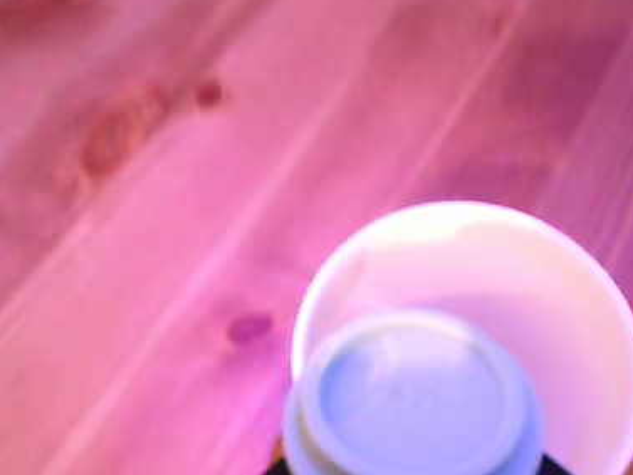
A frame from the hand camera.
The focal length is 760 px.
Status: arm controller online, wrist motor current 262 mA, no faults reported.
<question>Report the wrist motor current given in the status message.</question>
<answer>262 mA</answer>
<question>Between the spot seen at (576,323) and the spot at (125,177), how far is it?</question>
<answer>6.9 inches</answer>
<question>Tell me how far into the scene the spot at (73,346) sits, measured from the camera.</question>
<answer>10.1 inches</answer>
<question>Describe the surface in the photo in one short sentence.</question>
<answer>It is a surface of wooden planks with visible knots, tinted pink by the lighting.</answer>
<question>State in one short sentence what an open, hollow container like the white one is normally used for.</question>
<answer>It is normally used for holding things.</answer>
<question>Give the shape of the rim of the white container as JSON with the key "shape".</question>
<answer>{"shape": "round"}</answer>
